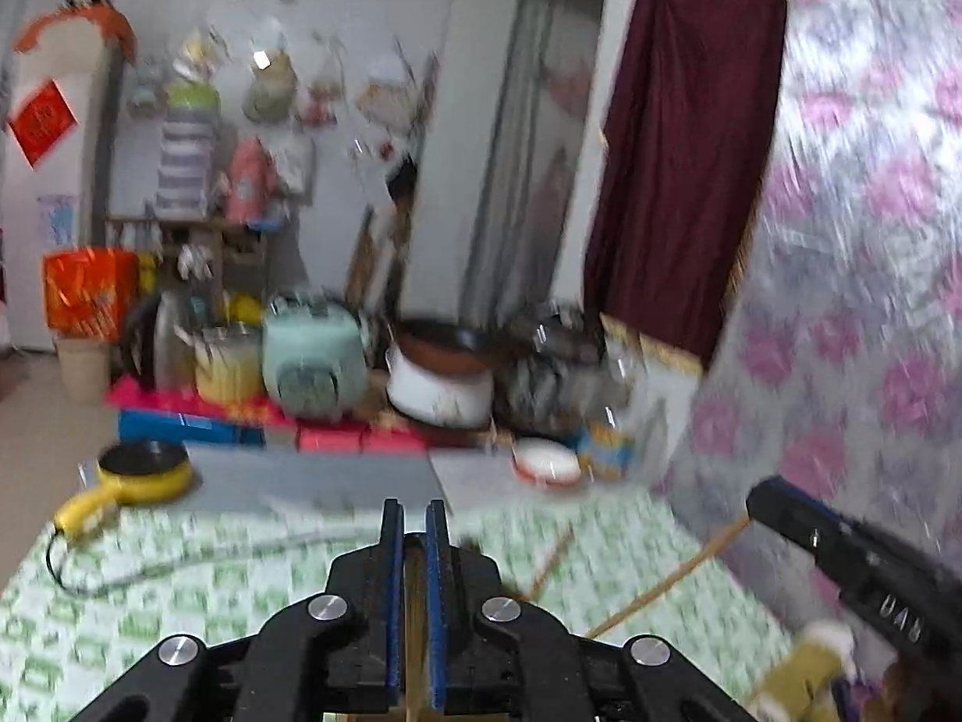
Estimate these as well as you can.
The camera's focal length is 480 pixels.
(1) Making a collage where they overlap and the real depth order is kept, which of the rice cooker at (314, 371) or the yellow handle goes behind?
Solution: the rice cooker
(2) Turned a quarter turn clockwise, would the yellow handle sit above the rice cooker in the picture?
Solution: yes
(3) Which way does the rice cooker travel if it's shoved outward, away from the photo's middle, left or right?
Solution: left
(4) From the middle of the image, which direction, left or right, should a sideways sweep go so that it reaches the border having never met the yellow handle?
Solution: right
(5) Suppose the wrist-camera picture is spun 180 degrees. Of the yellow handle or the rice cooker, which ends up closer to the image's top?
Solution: the yellow handle
